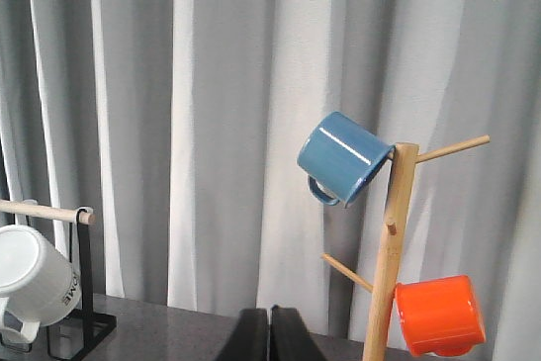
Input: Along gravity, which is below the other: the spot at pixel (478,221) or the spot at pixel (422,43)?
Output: spot at pixel (478,221)
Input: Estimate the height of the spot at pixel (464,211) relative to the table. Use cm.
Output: 19.8
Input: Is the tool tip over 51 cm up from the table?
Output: No
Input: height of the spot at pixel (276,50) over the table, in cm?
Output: 36.6
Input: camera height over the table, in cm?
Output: 34.9
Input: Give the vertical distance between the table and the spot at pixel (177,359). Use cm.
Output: 0.0
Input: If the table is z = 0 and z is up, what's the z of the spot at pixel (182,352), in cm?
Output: 0.0
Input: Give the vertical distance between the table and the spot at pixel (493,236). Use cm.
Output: 16.7
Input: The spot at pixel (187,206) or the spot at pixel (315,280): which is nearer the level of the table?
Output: spot at pixel (315,280)
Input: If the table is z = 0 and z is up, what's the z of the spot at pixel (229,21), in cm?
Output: 39.6
